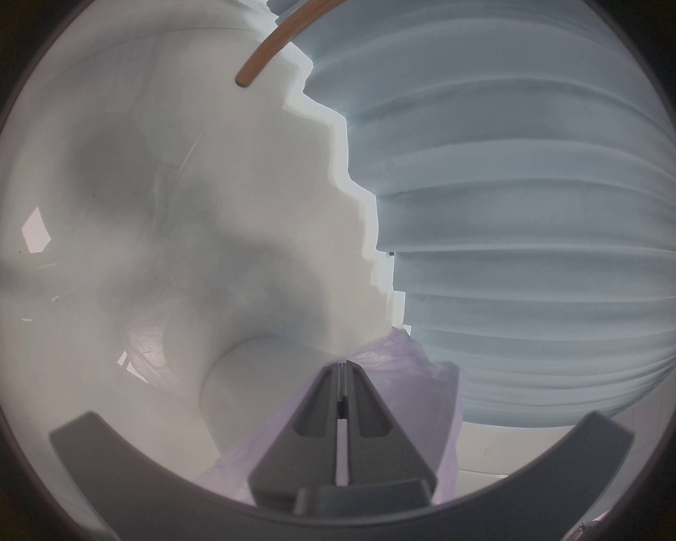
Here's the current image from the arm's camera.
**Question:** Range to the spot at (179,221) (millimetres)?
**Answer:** 154 mm.

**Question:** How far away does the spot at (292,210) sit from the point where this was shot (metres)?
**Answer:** I'd estimate 0.290 m.

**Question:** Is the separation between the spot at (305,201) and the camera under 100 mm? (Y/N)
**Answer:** N.

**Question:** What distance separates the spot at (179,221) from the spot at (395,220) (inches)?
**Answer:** It comes to 17.1 in.

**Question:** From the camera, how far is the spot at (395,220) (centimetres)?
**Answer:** Roughly 44.4 cm from the viewpoint.

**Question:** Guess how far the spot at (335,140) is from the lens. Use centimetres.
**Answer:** It's about 36.6 cm away.

